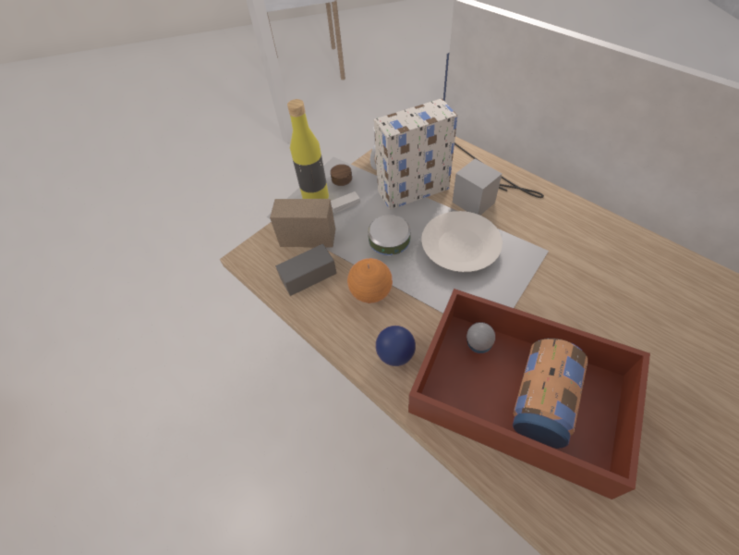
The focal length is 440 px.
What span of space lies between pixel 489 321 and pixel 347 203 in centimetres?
39.9

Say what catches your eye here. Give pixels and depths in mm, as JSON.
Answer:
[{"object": "ball", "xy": [395, 346], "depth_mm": 689}, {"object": "bottle", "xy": [306, 154], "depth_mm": 857}, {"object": "jar", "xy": [551, 392], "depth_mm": 607}]

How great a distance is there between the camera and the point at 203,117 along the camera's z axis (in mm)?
2482

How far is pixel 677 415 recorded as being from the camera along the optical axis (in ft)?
2.173

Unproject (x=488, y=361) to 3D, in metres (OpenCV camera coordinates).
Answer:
(0.197, 0.139, 0.727)

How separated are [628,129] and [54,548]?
6.074ft

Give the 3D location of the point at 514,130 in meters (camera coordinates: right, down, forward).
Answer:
(0.374, -0.376, 1.125)

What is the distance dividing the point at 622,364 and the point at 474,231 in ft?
1.178

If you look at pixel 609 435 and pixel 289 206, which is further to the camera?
pixel 289 206

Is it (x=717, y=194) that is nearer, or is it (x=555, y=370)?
(x=555, y=370)

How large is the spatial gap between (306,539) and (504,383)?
87.6cm

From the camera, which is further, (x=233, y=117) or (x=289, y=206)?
(x=233, y=117)

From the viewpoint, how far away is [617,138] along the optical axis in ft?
3.121

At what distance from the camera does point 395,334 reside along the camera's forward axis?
2.288ft

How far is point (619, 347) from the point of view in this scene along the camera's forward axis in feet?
2.134

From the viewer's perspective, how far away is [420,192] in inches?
37.22

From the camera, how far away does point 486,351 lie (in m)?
0.714

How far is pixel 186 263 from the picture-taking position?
1.861 metres
